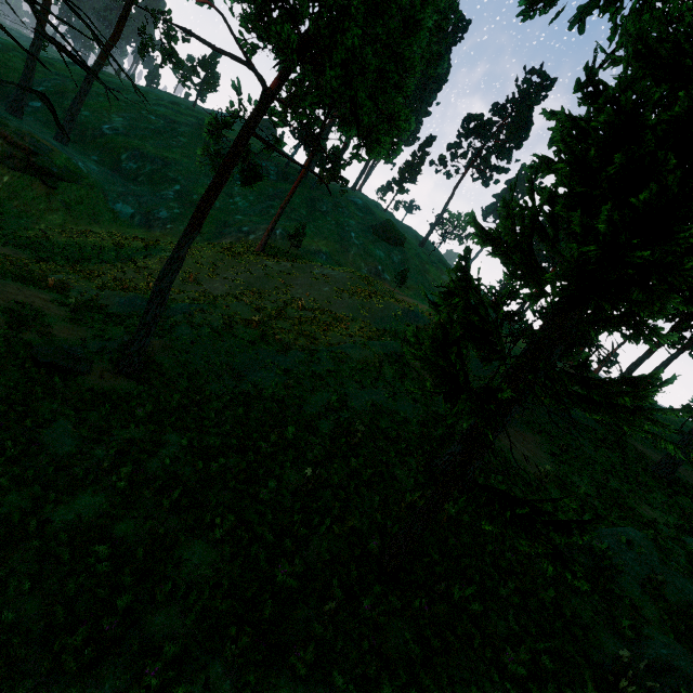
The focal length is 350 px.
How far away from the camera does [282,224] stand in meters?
41.5

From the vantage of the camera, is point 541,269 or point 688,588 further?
point 688,588

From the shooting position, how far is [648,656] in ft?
24.5

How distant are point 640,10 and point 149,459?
16.5 m

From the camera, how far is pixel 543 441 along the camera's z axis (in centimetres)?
2012

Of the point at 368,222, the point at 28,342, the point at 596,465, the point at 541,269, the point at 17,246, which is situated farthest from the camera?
the point at 368,222

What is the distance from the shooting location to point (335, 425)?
42.3 ft

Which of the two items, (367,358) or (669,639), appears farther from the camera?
(367,358)

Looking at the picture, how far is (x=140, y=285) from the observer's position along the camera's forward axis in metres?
25.3

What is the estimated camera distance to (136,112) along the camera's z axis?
50.8 m

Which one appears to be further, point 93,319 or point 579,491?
point 93,319

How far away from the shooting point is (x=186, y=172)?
43438 millimetres

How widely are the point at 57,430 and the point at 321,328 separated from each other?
44.5ft

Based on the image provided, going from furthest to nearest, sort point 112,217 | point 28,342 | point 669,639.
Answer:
point 112,217 > point 28,342 > point 669,639

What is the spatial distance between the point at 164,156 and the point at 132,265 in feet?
80.1

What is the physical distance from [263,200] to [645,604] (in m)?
50.3

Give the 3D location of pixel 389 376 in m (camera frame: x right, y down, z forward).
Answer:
(2.24, 1.56, 18.14)

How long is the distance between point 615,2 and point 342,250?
3852cm

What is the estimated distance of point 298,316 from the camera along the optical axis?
22.2m

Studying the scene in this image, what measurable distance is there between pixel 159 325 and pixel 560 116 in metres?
18.1

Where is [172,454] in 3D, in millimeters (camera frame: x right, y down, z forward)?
(-4871, 3019, 9711)

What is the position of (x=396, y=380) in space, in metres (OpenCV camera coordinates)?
(2.54, 1.72, 17.50)

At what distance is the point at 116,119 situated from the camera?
46.4m
